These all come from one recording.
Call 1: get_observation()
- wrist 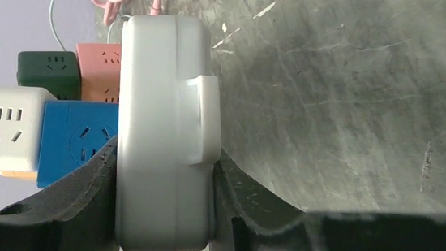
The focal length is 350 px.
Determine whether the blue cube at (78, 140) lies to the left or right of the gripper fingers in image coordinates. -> left
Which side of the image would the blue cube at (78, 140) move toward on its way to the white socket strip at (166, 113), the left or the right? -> right
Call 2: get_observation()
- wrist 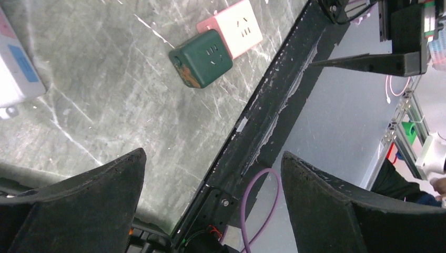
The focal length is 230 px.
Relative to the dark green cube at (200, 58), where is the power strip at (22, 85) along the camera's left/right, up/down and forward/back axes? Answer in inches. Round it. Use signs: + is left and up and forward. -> (6, -2, -4)
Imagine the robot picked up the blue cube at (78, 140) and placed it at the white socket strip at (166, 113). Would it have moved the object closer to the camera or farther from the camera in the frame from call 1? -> closer
